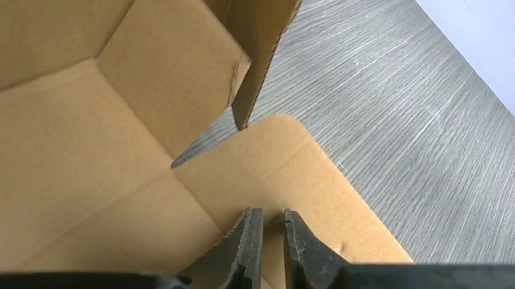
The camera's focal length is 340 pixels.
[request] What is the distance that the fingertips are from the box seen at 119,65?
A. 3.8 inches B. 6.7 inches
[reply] A
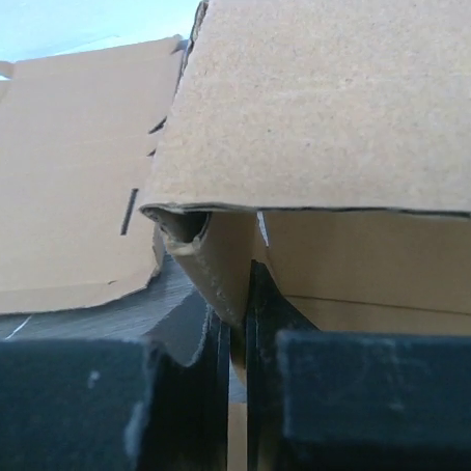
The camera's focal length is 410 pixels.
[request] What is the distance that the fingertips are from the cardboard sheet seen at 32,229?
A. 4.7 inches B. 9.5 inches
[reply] B
